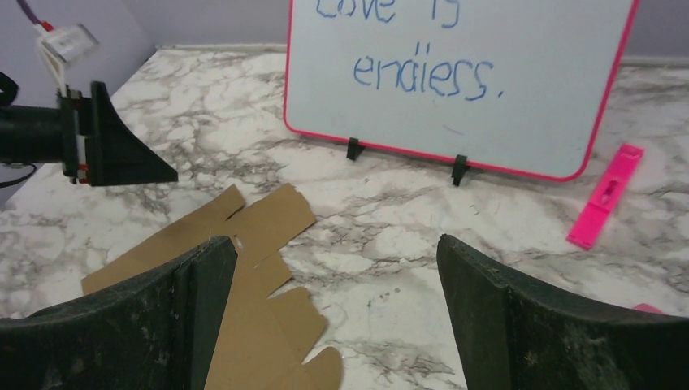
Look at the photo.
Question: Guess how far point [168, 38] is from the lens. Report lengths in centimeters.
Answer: I'd estimate 88.1cm.

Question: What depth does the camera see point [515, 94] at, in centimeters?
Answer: The camera is 40.9cm from point [515, 94].

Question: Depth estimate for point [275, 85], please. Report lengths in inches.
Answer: I'd say 26.8in.

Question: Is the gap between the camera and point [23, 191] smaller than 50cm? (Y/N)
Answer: N

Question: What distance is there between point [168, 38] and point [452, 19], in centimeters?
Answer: I'd say 76.0cm.

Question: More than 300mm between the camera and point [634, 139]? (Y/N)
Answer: Y

